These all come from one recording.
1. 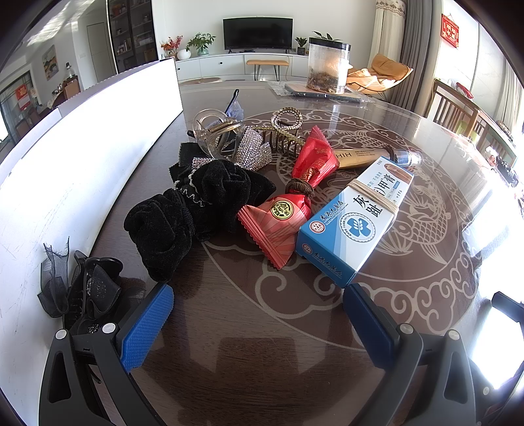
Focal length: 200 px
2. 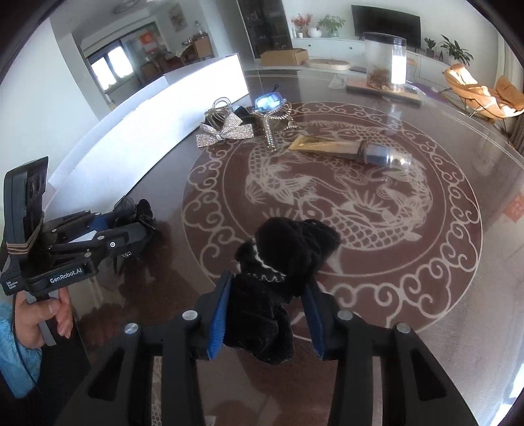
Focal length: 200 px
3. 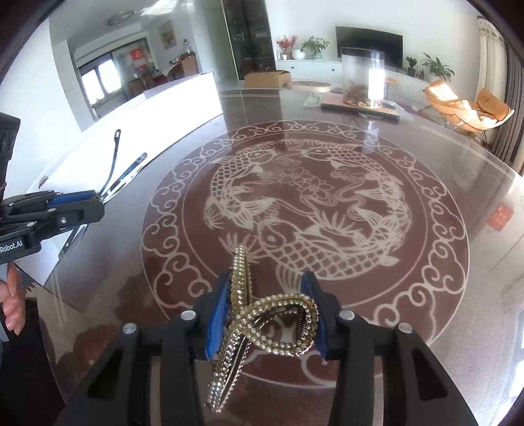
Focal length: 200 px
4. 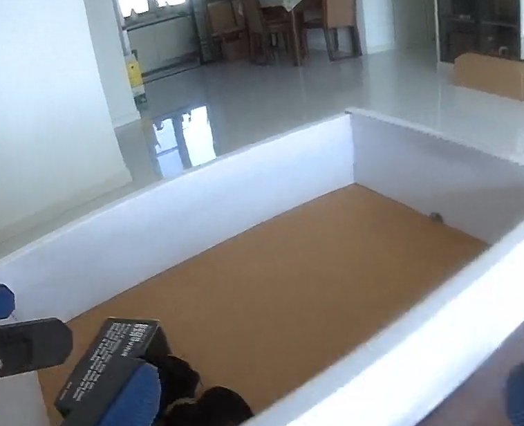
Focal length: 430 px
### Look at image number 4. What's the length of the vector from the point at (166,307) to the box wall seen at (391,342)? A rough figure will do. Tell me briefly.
0.27 m or so.

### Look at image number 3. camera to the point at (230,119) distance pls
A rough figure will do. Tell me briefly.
Somewhere near 0.35 m.

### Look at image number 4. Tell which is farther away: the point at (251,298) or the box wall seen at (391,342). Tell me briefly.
The more distant is the point at (251,298).

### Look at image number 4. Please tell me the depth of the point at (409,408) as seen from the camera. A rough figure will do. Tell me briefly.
About 0.22 m from the camera.

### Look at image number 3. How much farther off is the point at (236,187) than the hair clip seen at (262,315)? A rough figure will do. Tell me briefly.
My estimate is 0.11 m.

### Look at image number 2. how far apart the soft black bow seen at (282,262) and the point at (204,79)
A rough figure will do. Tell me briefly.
Approximately 0.35 m.

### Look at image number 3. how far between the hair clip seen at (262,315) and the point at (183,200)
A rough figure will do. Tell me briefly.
I'd say 0.16 m.

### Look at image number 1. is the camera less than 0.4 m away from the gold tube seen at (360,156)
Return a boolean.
True

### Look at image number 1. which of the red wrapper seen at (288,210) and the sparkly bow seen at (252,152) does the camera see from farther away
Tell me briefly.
The sparkly bow is more distant.

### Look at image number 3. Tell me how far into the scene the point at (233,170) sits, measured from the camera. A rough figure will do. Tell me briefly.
0.23 m from the camera.

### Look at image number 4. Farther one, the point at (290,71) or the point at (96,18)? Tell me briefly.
It's the point at (290,71).

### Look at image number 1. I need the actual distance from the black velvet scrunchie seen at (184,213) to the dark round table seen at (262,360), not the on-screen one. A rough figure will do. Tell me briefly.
Looks like 0.09 m.

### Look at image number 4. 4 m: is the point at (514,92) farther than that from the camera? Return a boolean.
False

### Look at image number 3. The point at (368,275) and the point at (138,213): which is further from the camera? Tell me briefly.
That would be the point at (138,213).

